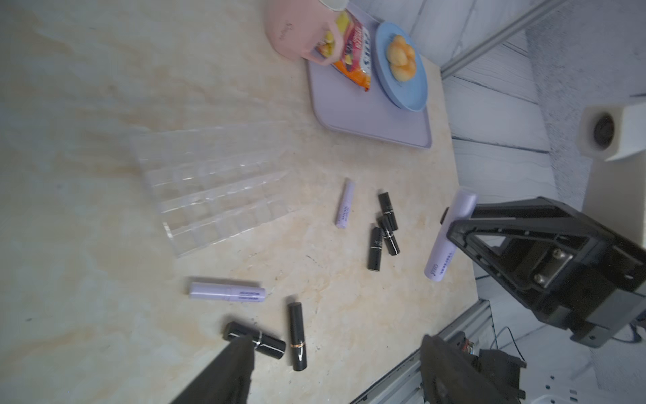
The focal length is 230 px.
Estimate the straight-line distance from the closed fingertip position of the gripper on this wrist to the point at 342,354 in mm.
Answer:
299

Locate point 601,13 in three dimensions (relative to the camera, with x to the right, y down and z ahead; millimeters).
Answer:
(621, -435, 523)

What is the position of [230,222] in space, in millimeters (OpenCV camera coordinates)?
(-121, 9, 275)

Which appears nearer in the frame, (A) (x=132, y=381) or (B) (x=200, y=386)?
(B) (x=200, y=386)

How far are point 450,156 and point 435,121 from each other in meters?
0.11

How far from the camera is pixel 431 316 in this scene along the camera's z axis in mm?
515

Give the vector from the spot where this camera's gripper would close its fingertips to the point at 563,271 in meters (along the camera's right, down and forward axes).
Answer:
(0.145, -0.017, 0.046)

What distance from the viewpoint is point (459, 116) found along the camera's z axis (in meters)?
0.74

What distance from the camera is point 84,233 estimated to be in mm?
199

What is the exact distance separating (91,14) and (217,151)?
6.11 inches

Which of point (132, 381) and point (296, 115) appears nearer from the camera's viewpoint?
point (132, 381)

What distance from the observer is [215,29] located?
294mm

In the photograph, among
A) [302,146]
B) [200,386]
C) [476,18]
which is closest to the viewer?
[200,386]

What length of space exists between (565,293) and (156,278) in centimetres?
33.5

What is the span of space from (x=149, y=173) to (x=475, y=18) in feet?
2.61

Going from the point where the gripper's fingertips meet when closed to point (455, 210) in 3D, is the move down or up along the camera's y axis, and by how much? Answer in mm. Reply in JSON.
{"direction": "up", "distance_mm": 53}

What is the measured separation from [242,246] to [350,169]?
23.0 centimetres

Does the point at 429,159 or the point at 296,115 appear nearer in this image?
the point at 296,115

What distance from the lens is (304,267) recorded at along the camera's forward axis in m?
0.33

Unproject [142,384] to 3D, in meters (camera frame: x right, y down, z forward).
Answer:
(-0.175, 0.147, 0.209)

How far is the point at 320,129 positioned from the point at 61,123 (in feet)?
0.96

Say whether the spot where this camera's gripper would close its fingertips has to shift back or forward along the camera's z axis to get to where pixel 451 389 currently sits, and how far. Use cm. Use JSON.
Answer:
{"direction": "back", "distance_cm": 2.6}

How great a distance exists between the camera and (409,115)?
0.56 meters

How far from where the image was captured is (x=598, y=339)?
5.57 inches

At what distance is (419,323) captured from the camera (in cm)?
48.3

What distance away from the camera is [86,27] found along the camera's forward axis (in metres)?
0.22

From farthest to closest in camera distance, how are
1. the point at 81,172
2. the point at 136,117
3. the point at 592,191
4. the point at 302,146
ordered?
the point at 302,146
the point at 136,117
the point at 81,172
the point at 592,191
